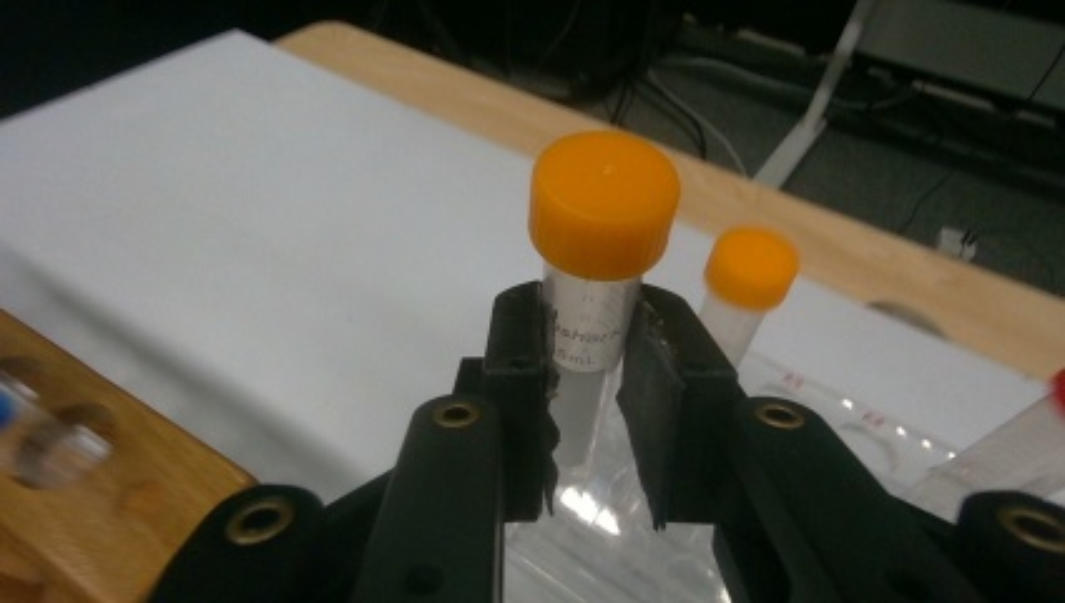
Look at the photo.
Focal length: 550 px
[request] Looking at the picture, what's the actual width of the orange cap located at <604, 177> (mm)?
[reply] 16 mm
